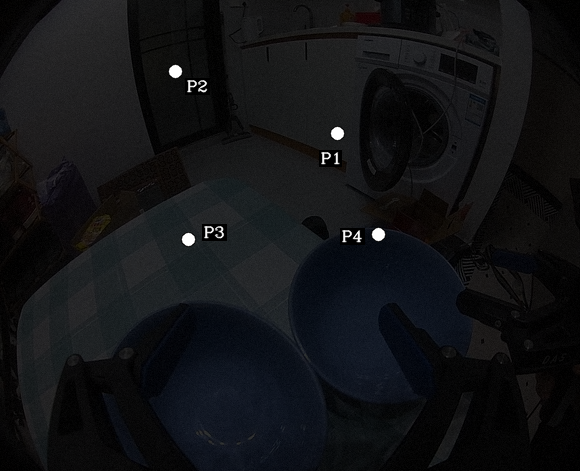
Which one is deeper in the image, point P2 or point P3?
point P2
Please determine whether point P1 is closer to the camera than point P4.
no
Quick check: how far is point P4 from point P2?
1861mm
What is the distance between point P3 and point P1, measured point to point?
1137mm
